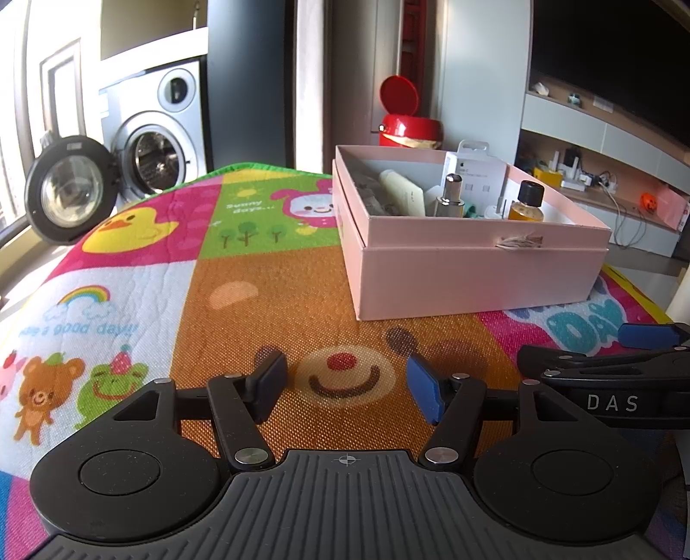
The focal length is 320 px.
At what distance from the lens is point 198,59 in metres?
0.906

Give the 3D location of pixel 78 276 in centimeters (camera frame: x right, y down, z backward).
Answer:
(-24.2, -0.7, -21.8)

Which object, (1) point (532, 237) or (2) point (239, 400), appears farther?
(1) point (532, 237)

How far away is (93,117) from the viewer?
3.376 ft

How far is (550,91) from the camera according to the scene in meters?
1.260

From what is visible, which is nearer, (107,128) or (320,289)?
(320,289)

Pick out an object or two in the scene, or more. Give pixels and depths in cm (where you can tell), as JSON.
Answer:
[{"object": "colourful play mat", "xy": [259, 302], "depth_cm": 21.0}, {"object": "white USB-C package", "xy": [477, 170], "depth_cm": 30.8}, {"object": "black cap", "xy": [527, 201], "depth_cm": 20.9}, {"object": "cream tube", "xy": [403, 192], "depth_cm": 25.9}, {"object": "silver-capped bottle", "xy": [451, 196], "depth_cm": 20.9}, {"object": "open door", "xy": [51, 204]}]

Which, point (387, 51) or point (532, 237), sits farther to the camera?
point (387, 51)

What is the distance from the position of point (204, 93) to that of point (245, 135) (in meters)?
0.249

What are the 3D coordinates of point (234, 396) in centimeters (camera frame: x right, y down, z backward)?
(-3.3, 3.3, -8.8)

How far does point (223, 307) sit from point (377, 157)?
0.742 ft

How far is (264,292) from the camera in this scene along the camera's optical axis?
0.219 metres

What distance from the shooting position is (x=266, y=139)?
1.102 metres

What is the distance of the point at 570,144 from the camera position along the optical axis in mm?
1570

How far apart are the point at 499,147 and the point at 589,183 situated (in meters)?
0.885

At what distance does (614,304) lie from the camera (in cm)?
21.3

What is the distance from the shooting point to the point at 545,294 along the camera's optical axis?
0.669 ft

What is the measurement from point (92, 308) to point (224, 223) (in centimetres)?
16.2
